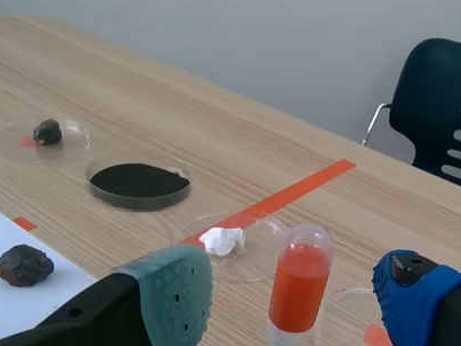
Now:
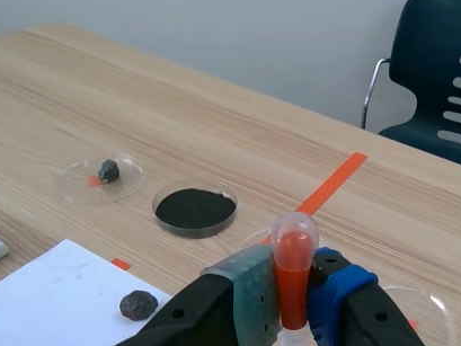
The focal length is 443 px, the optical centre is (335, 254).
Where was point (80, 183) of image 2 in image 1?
[10, 141]
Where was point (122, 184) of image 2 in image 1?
[62, 149]
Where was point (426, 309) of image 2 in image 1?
hidden
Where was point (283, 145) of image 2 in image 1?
[262, 142]
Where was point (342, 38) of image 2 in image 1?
[345, 86]
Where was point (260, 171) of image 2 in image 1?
[230, 161]
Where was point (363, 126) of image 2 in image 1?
hidden
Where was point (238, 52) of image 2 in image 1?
[240, 89]
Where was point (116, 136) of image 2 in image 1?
[73, 109]
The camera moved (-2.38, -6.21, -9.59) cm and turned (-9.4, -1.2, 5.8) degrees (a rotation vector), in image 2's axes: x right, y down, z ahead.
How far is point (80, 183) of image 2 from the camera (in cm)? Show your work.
In image 1: (10, 141)
Lens distortion: too large to triangulate
Depth ≈ 49.4 cm
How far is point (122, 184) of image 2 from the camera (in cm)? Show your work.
In image 1: (62, 149)
Lens distortion: small
With the camera's turn undone = (62, 149) rotated by (9.4, 1.2, -5.8) degrees = (48, 100)
Parallax in y = 100 - 184 = -84 px
Pixels from centre = 100 - 254 = -154 px
Depth = (focal length · move down - pixels from centre · move ahead) / parallax = (443 · (-6.21) - (-154) · (-9.59)) / (-84) = (-2751.03 - 1476.86) / (-84) = -4227.89 / (-84) = 50.3 cm
